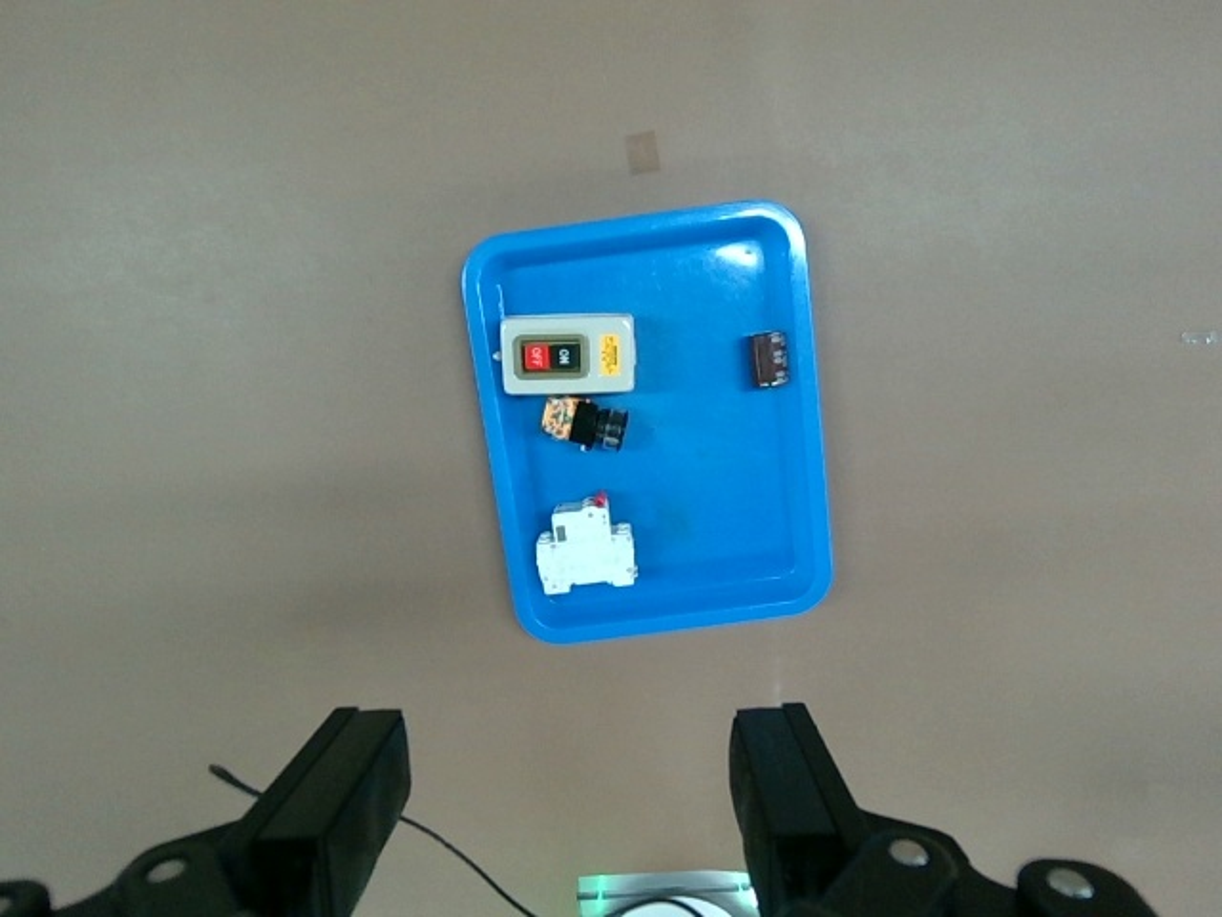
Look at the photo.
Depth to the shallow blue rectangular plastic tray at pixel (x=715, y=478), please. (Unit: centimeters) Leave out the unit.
62.2

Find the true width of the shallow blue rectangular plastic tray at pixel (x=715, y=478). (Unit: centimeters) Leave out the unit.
26.4

